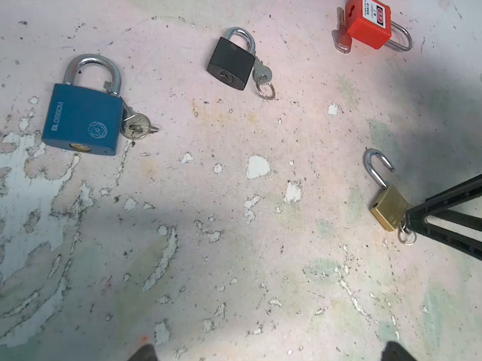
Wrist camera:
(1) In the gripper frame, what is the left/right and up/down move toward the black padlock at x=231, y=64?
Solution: left by 26 mm, then up by 84 mm
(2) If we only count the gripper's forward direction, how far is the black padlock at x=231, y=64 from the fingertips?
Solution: 172 mm
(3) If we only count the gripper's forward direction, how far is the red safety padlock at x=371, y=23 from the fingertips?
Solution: 261 mm
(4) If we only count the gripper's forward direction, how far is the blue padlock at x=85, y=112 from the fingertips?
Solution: 107 mm
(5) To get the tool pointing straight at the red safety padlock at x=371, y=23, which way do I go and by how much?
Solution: right by 112 mm, then up by 118 mm
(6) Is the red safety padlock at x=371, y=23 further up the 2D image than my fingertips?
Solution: yes
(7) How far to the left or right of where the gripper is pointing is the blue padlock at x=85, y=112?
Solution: left by 108 mm
